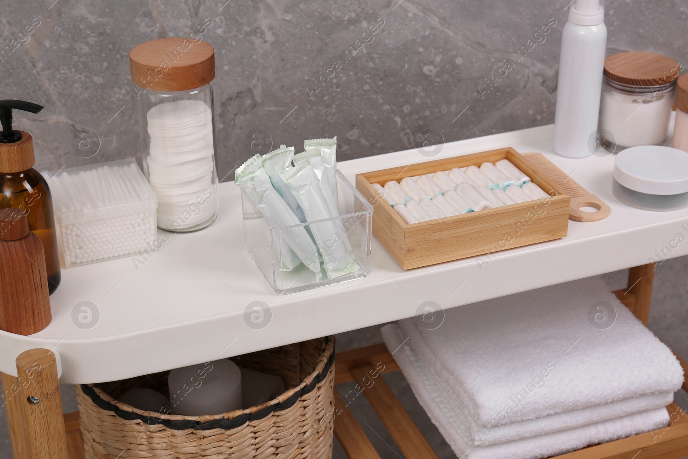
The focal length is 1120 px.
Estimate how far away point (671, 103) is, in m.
1.119
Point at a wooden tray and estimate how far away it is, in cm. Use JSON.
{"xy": [471, 223], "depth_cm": 97.1}
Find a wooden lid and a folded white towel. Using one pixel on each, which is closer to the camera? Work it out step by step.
Wooden lid: pixel (172, 64), depth ≈ 95.1 cm
Folded white towel: pixel (518, 427), depth ≈ 105.1 cm
Comparison: 95.1 < 105.1
Answer: wooden lid
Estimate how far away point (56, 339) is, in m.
0.900
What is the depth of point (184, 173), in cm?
99.7
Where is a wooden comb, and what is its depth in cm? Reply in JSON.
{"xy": [571, 190], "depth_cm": 107.1}
